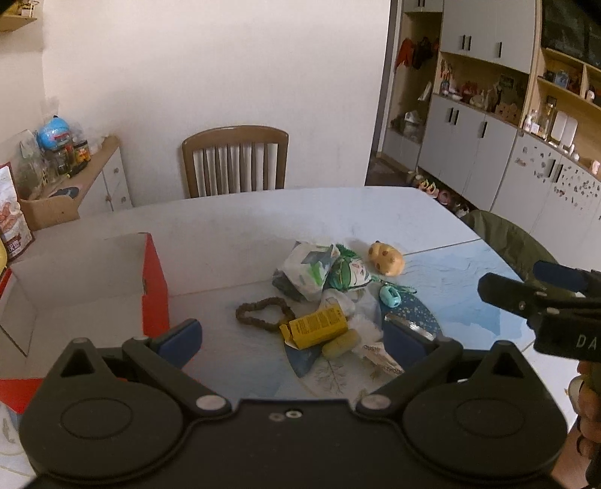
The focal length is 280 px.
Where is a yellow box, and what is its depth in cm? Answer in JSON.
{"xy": [316, 328], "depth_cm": 33.6}
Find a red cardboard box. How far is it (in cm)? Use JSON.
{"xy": [105, 292], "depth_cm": 37.3}
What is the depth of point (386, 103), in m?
2.711
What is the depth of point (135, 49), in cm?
75.4
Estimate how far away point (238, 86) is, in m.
1.027
